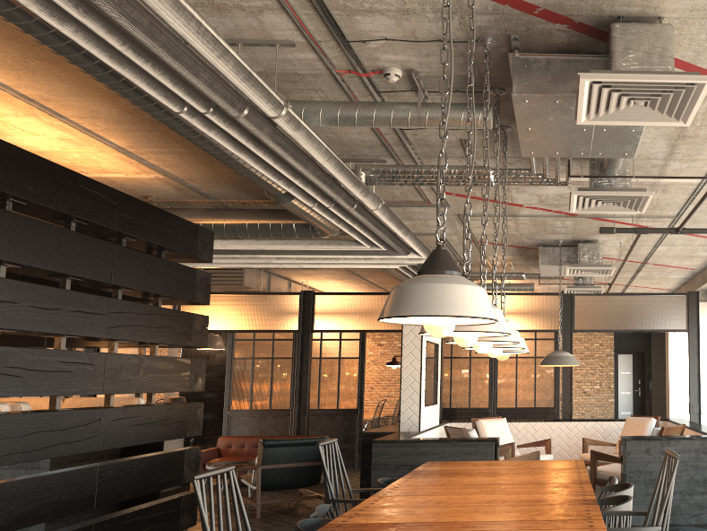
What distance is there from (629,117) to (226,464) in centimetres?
797

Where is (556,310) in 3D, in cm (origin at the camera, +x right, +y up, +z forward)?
(301, -68, 1112)

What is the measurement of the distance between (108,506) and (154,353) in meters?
1.27

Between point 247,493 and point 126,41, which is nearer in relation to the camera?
point 126,41

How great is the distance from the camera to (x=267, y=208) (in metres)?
8.16

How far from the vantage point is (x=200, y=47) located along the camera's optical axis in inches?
133

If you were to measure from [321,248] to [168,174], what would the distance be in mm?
1697

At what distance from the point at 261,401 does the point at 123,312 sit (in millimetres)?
7187

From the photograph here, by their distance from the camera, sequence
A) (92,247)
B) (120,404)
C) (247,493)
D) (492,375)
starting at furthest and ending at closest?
(492,375) → (247,493) → (120,404) → (92,247)

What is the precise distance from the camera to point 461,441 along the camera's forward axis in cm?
710

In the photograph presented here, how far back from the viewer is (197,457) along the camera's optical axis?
7274 millimetres

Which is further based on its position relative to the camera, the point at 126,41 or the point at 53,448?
the point at 53,448

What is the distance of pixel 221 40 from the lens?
135 inches

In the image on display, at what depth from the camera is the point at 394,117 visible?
14.6ft

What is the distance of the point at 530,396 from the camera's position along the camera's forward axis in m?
12.0

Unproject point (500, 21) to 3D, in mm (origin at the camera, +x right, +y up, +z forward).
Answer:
(688, 1181, 3624)

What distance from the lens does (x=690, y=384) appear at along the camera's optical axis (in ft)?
34.0

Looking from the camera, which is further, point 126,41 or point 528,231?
point 528,231

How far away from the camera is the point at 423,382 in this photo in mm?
8569

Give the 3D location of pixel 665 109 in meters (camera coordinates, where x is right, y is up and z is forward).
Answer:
(1.49, 0.78, 3.45)

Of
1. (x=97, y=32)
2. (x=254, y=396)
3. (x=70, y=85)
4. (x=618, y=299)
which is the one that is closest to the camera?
(x=97, y=32)

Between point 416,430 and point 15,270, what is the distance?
428 centimetres

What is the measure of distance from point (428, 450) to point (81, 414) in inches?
114
